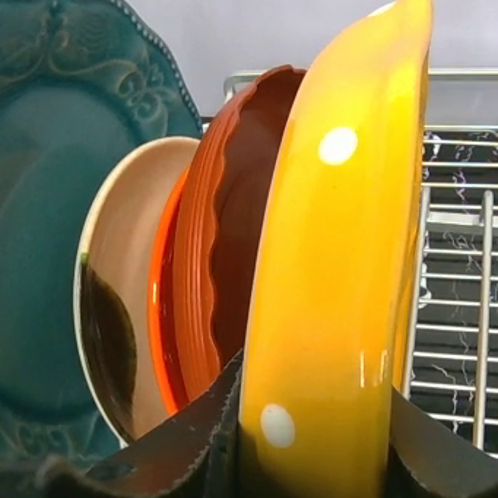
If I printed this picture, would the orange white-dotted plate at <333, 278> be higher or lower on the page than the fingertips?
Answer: higher
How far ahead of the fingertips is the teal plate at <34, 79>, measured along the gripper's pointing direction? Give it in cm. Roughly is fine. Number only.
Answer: 10
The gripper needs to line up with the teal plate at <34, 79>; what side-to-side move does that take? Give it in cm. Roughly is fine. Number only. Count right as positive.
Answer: -9
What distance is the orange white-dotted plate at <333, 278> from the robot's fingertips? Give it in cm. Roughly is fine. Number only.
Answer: 6
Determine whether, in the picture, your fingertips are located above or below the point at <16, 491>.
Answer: above
